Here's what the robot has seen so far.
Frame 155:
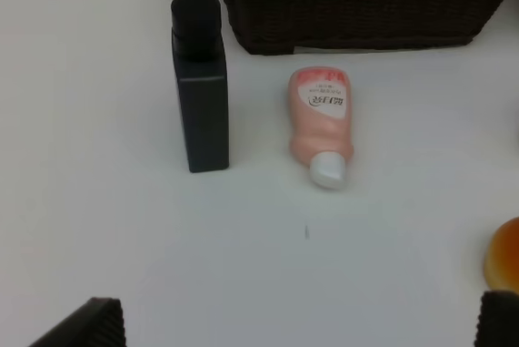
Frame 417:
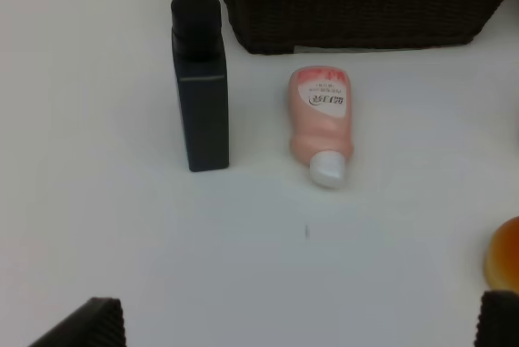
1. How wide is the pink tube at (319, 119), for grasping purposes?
Somewhere near 0.048m.
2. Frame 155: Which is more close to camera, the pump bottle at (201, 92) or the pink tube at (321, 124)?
The pump bottle is nearer.
